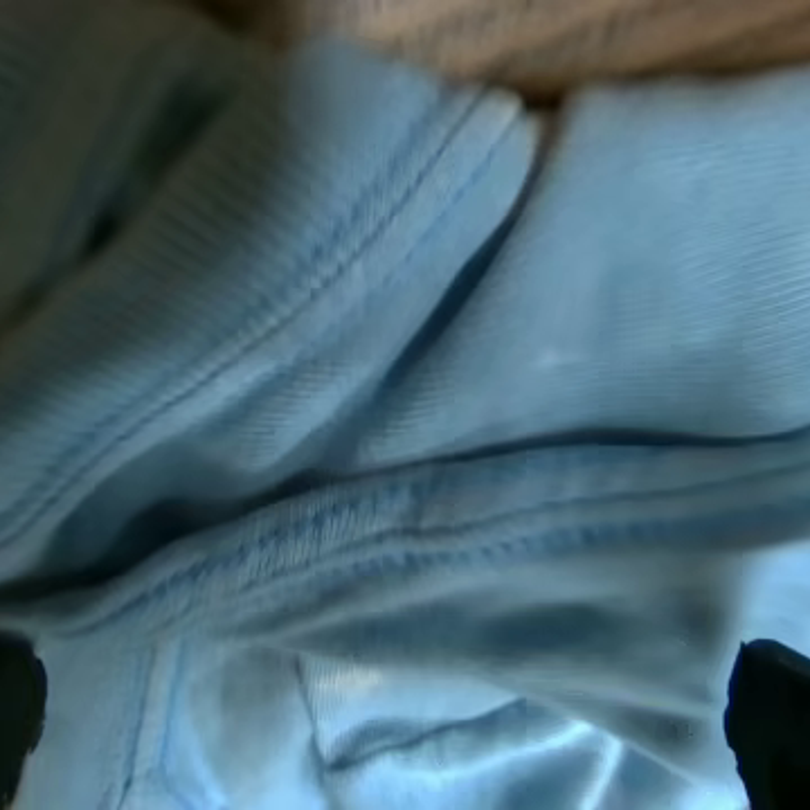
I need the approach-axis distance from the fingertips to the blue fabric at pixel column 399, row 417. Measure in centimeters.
2.3 centimeters
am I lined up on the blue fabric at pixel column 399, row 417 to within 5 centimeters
yes
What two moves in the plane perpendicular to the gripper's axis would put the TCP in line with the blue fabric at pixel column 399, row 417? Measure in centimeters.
right 0.3 centimeters, then up 2.5 centimeters
